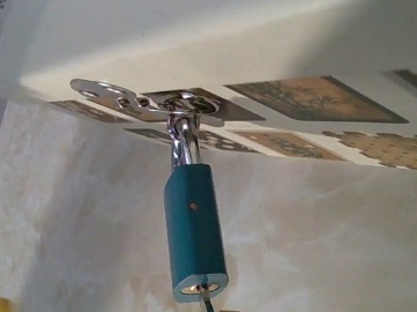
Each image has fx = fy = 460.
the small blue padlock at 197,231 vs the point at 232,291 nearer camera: the small blue padlock at 197,231
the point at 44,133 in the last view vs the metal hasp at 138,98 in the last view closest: the metal hasp at 138,98 in the last view
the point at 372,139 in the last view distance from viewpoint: 9.4 centimeters
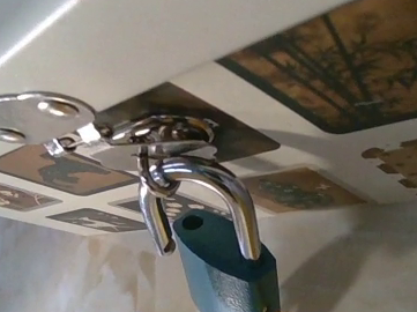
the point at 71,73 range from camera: 6.4 centimeters
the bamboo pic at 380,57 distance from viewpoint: 5.5 centimeters
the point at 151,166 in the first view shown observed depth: 23.3 centimeters
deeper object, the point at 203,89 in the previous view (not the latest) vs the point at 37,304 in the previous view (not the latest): the point at 37,304 in the previous view (not the latest)
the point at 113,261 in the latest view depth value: 16.6 centimeters
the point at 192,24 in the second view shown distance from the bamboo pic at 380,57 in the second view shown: 2.3 centimeters
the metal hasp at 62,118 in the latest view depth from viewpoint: 7.5 centimeters
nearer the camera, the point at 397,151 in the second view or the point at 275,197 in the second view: the point at 397,151 in the second view
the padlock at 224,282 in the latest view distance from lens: 8.8 centimeters
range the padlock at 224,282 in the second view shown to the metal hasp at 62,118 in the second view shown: 4.3 centimeters
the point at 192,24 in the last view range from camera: 5.3 centimeters
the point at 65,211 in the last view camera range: 14.4 centimeters
